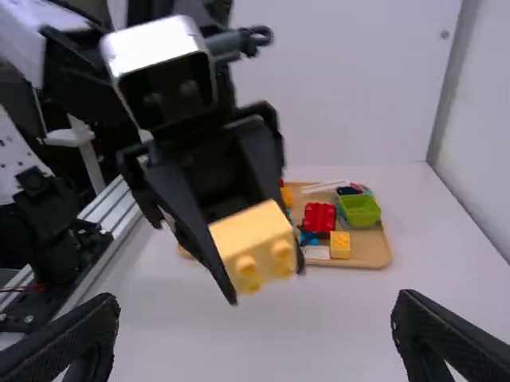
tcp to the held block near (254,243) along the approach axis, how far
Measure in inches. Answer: I'd say 1.3 in.
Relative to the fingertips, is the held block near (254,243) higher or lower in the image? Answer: In the image, the held block near (254,243) appears higher than the fingertips.
